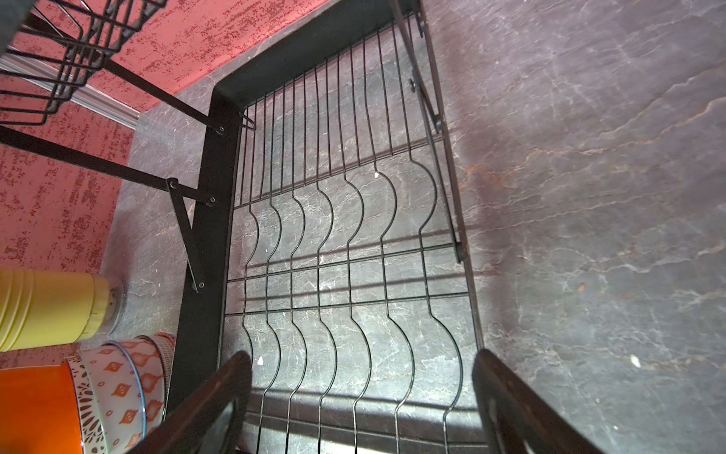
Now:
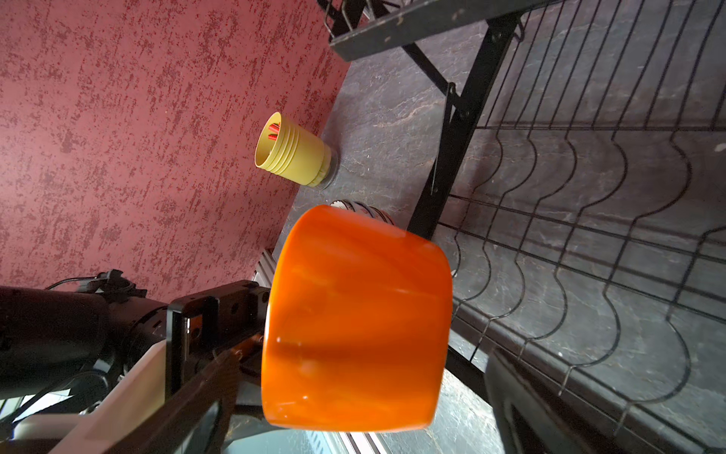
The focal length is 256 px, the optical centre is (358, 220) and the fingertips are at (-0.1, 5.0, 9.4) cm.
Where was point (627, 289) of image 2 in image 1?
[370, 302]
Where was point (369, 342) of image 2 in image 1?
out of view
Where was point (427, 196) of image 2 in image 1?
[195, 296]
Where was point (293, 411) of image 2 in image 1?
out of view
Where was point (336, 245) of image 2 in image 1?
out of view
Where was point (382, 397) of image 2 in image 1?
out of view
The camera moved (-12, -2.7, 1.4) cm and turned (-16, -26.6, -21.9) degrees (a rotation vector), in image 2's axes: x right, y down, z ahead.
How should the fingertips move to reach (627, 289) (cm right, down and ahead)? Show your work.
In image 1: (370, 302)
Lens distortion: small
Corrected for the turn = (370, 302) rotated by (16, 26.6, 21.9) degrees = (473, 255)
Parallax in x = 473 - 627 = -154 px
Pixels from centre = 473 - 358 = 115 px
Depth = (focal length * move right - pixels from centre * move ahead) / parallax = (256 * (-12) - 115 * 1.4) / (-154) = (-3072 - 161) / (-154) = -3233 / (-154) = 21.0 cm
Right of the camera ~ 22.1 cm
Down from the camera ~ 5.4 cm
Offset = (right, down, depth) - fingertips = (22.1, 5.4, 21.0) - (-0.1, 5.0, 9.4) = (22.2, 0.4, 11.6) cm
Between the fingers? no
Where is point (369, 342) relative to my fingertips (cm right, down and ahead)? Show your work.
In image 1: out of view, so can't triangulate
Estimated depth ~ 10.5 cm
Right of the camera ~ 0.5 cm
Down from the camera ~ 4.7 cm
Offset = (right, down, depth) - fingertips = (0.5, 4.7, 10.5) - (-0.1, 5.0, 9.4) = (0.6, -0.3, 1.1) cm
Between the fingers? maybe
